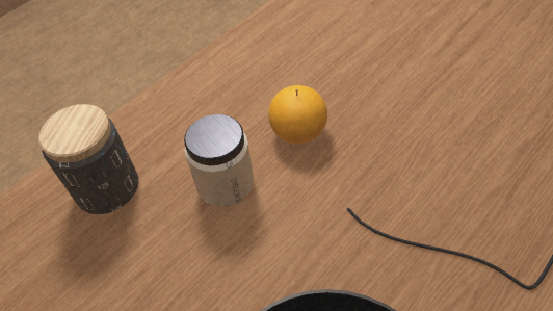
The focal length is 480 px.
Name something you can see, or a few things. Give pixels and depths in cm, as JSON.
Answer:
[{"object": "jar", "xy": [219, 159], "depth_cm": 55.6}]

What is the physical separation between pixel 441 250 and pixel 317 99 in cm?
24.2

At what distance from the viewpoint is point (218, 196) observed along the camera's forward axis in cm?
60.7

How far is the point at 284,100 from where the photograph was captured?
0.644 meters

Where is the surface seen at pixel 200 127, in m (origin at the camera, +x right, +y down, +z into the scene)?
(-0.093, -0.034, 0.584)

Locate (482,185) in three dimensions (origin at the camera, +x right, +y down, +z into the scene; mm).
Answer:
(263, 38, 630)

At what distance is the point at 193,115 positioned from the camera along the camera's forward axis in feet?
2.417

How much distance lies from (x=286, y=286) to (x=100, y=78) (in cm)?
147.1

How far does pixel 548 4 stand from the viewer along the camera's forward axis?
84.9 cm

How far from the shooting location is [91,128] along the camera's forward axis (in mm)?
560

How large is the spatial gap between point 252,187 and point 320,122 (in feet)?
0.414

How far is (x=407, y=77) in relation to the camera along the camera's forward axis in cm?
76.0

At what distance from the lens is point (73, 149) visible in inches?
21.31

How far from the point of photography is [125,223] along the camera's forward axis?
62.6 cm
